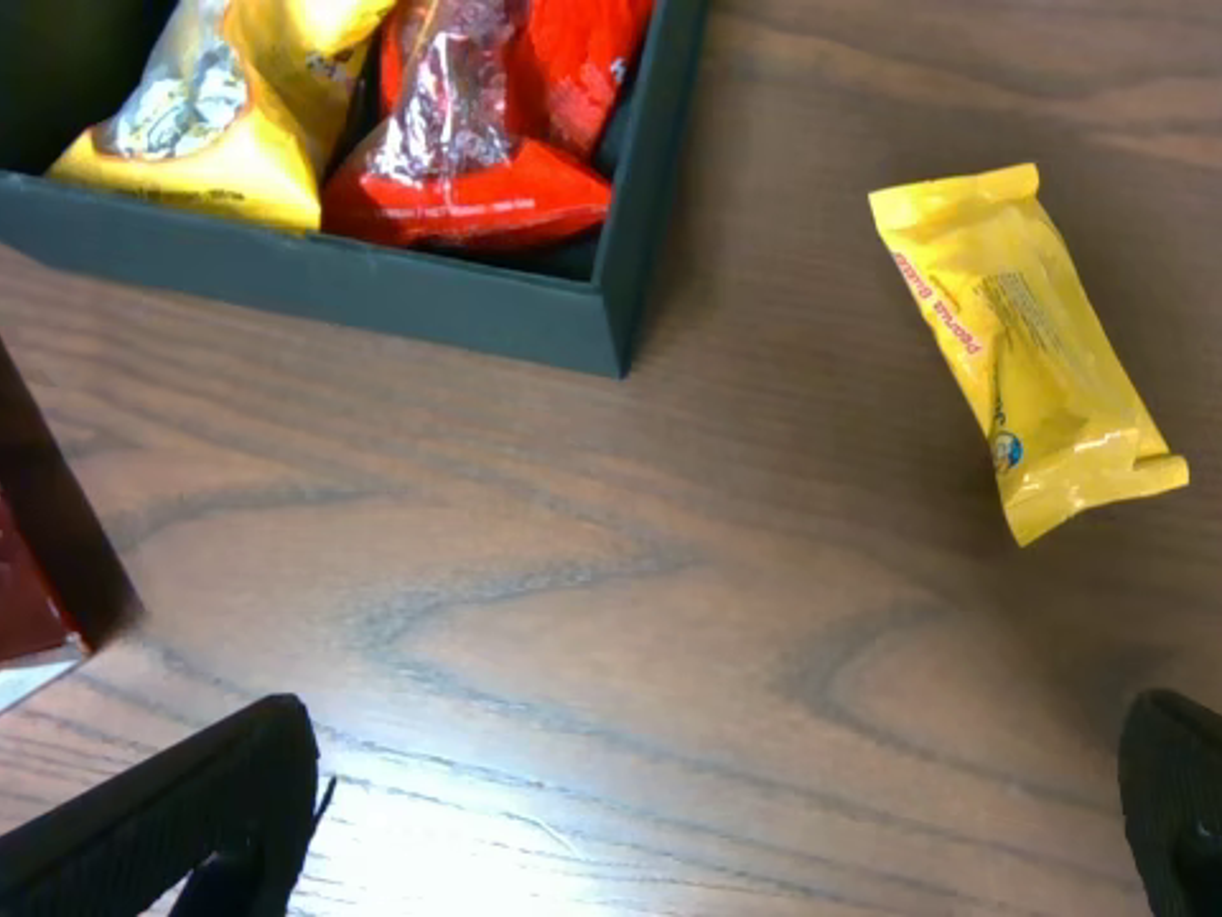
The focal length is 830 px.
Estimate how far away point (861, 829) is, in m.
0.26
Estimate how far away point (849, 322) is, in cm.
29.0
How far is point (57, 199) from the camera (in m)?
0.21
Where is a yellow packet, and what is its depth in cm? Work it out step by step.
Location: (976, 243)
Edges: (957, 178), (1101, 502)
Size in the image = √((1101 - 957)² + (502 - 178)²) = 355 px
True size ≈ 11.9 cm
Distance = focal length · true size / size in the image = 830 · 11.9 / 355 = 27.8 cm
